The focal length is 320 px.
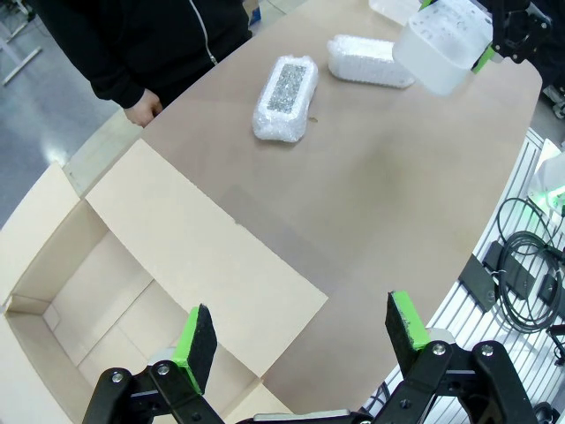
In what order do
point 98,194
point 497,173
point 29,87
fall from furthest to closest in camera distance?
point 29,87, point 497,173, point 98,194

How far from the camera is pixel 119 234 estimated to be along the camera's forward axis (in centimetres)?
38.3

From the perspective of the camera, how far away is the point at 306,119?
0.55m

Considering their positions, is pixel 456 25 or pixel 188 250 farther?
pixel 188 250

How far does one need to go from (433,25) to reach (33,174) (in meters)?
2.06

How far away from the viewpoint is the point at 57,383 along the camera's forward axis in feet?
1.14

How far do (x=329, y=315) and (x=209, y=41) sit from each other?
0.61 m

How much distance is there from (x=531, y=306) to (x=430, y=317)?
37.4 centimetres

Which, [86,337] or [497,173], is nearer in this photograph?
[86,337]

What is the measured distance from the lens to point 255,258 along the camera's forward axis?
1.206 ft

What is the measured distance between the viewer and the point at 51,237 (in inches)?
15.34

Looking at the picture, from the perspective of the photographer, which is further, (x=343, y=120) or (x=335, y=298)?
(x=343, y=120)

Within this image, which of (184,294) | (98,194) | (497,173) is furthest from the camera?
(497,173)

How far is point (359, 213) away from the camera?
49.1cm

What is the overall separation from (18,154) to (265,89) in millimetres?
1998

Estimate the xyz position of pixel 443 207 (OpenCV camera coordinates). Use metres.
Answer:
(0.272, -0.014, 0.488)

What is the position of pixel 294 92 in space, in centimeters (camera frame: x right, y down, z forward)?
(2.2, -20.5, 50.5)

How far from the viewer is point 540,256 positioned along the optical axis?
58.5cm

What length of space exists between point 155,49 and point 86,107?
146.8 centimetres

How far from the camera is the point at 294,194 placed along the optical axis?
0.51 m

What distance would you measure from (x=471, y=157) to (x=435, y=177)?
9.8cm

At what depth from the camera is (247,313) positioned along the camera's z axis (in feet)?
1.15

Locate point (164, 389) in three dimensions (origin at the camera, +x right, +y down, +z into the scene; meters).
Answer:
(-0.036, 0.054, 0.084)
